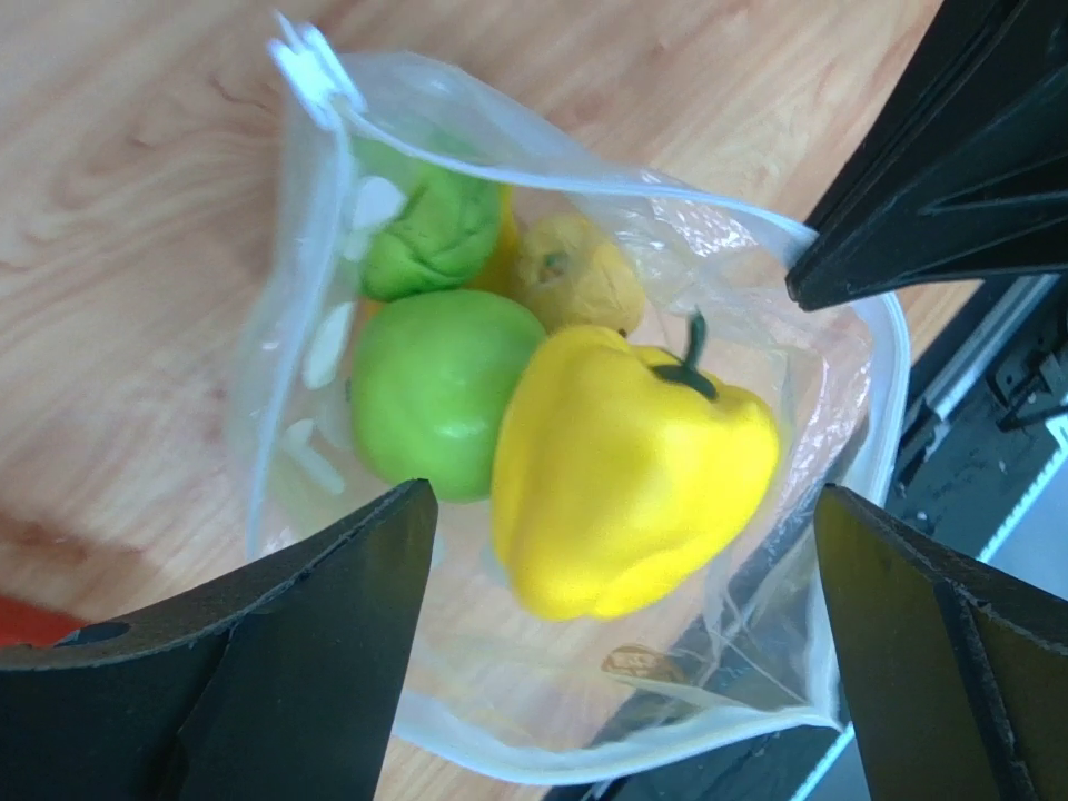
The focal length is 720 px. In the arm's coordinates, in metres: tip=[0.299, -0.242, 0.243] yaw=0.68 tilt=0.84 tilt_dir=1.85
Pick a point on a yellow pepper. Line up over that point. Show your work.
Yellow pepper: at (626, 477)
Spot straight below the gripper: (560, 461)
Error right in the image ≈ 0.013 m
Error up in the image ≈ -0.003 m
Image right, in the arm's axes = (cos(yaw), sin(yaw)) = (cos(0.68), sin(0.68)) = (0.778, 0.629)
Image up, in the arm's axes = (-sin(yaw), cos(yaw)) = (-0.629, 0.778)
Move = error right * image right + error up * image up = 0.013 * (0.778, 0.629) + (-0.003) * (-0.629, 0.778) = (0.012, 0.006) m
Goal = tip + move = (0.299, -0.242) + (0.012, 0.006) = (0.311, -0.236) m
Distance to move = sqrt(0.012^2 + 0.006^2) = 0.013 m
Lined up before moving (within 0.02 m)? 0.013 < 0.02, so yes
